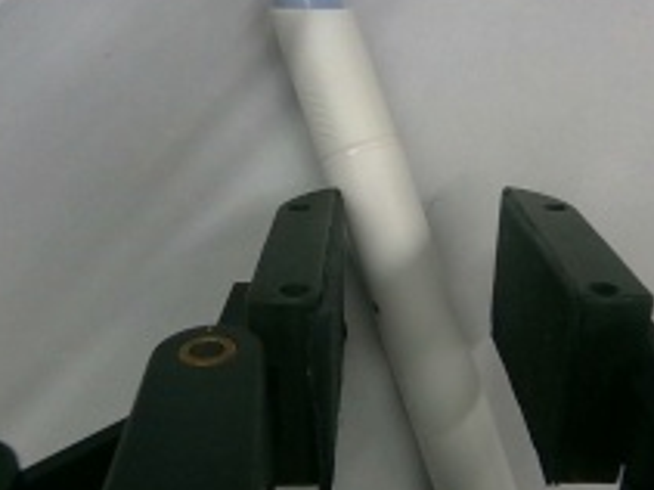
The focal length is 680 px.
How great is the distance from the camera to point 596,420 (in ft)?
0.246

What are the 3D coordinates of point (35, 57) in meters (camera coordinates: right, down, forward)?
(-0.046, -0.030, 0.112)

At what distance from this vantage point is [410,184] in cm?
10.4

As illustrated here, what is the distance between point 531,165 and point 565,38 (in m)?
0.023

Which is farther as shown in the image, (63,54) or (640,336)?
(63,54)

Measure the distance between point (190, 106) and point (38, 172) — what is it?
26 millimetres

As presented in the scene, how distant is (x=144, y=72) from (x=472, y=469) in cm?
8.2

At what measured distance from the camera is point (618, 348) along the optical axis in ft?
0.235

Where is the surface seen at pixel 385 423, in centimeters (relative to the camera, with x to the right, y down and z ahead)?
(1.0, 3.0, 11.2)

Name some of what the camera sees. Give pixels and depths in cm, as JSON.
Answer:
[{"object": "white pen", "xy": [339, 75], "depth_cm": 10.2}]

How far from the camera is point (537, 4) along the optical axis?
4.58 inches

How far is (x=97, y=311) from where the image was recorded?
0.111 meters

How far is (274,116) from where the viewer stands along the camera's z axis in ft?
0.373

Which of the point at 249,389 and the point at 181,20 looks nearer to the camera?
the point at 249,389

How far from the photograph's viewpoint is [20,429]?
0.110 m

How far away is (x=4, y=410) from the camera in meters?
0.110

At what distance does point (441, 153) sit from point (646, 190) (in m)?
0.037
